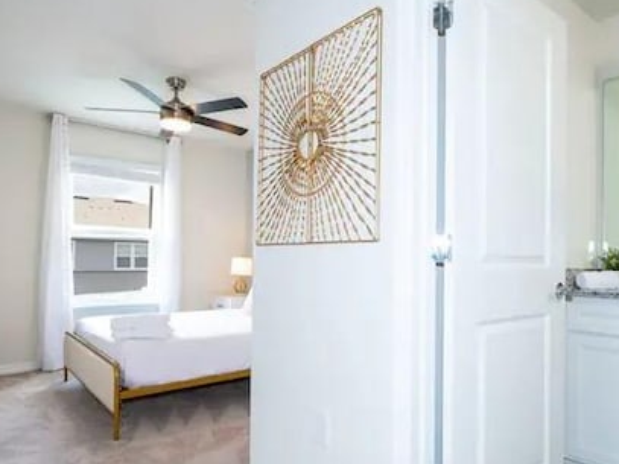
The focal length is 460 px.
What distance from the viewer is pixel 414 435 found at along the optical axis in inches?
56.3

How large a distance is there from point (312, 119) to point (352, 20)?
39cm

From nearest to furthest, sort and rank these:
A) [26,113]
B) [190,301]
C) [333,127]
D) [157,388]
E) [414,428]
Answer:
[414,428]
[333,127]
[157,388]
[26,113]
[190,301]

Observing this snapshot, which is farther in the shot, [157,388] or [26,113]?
[26,113]

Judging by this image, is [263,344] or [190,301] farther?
[190,301]

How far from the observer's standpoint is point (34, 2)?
2704 millimetres

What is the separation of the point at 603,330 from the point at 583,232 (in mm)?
649

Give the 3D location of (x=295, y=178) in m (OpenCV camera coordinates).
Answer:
(-0.06, -0.22, 1.98)

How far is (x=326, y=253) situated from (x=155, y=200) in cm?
408

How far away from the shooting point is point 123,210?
5181 mm

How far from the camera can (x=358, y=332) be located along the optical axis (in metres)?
1.62

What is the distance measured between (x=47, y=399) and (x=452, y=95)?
364 cm

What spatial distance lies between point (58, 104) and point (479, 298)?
14.1 ft

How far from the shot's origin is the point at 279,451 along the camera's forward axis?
196cm

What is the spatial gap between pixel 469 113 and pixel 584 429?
5.69ft

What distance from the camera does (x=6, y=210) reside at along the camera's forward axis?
4.44 metres

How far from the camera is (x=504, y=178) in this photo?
1.67 metres

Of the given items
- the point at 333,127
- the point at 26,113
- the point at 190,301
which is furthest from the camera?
the point at 190,301

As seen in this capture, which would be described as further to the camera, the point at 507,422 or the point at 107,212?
the point at 107,212

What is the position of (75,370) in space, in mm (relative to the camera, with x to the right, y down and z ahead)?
(-1812, 1078, 3551)

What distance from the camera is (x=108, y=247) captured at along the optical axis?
201 inches

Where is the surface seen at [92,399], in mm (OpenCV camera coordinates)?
(-1693, 1310, 3561)

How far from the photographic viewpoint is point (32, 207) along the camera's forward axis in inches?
180
